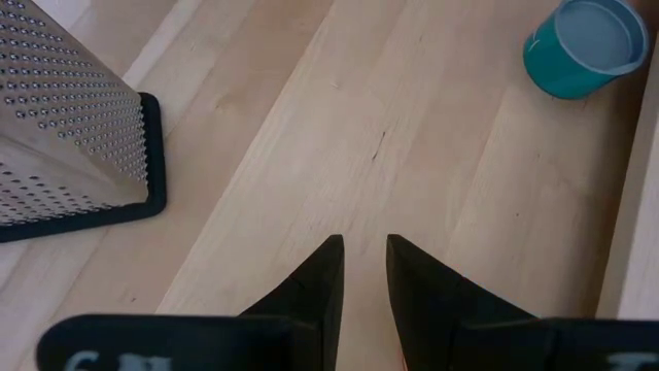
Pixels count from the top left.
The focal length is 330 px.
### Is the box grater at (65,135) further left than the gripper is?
Yes.

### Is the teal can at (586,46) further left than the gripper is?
No.

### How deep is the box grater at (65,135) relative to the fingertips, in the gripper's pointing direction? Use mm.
About 29 millimetres along the axis.

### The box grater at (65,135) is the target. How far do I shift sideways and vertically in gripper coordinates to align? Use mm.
You'd move 112 millimetres to the left and 31 millimetres up.

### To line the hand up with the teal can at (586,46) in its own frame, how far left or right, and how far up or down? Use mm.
To center the teal can at (586,46) on the tool axis, the gripper moves 159 millimetres to the right and 69 millimetres up.

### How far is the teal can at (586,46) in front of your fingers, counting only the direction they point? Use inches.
About 5.6 inches along the axis.

